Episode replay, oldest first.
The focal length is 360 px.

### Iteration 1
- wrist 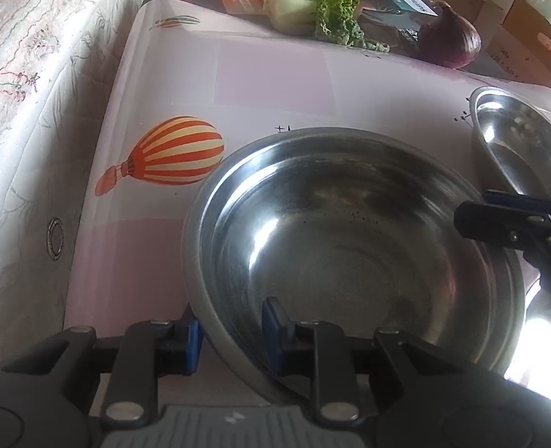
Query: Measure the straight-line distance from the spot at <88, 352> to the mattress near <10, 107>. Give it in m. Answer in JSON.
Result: {"result_m": 0.207}
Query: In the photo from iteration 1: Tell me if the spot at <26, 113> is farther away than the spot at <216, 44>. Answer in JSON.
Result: {"result": false}
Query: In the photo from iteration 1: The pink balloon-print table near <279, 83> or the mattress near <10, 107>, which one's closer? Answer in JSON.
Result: {"result": "mattress"}

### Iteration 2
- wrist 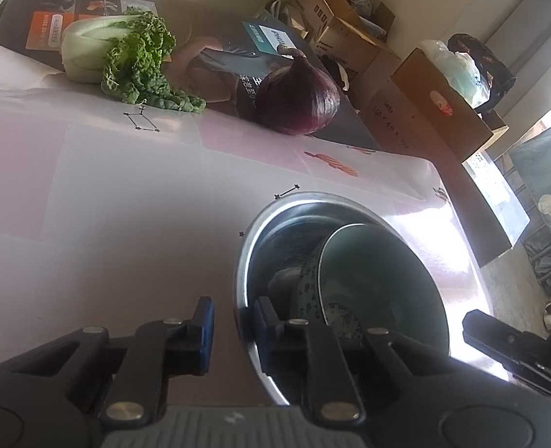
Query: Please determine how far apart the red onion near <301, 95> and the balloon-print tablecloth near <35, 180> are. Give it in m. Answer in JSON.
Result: {"result_m": 0.293}
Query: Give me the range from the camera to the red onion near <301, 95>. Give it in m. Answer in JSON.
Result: {"result_m": 0.391}
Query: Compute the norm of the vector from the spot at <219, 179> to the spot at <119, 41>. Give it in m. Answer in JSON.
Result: {"result_m": 0.174}
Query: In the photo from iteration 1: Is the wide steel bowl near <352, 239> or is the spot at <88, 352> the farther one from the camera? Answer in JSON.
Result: {"result": "wide steel bowl near <352, 239>"}
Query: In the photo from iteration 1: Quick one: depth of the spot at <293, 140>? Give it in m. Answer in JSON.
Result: {"result_m": 0.183}
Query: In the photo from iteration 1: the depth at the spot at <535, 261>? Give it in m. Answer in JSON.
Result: {"result_m": 0.140}
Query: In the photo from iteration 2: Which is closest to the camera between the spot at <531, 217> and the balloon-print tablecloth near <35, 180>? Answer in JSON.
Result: {"result": "balloon-print tablecloth near <35, 180>"}
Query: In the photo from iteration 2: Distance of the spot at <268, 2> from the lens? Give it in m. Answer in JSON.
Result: {"result_m": 1.393}
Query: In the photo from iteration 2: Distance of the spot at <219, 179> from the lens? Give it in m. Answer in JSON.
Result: {"result_m": 0.269}
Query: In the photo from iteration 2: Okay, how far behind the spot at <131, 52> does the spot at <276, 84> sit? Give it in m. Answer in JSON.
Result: {"result_m": 0.100}
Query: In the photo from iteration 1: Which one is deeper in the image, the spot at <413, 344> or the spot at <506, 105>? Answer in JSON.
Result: {"result": "spot at <506, 105>"}
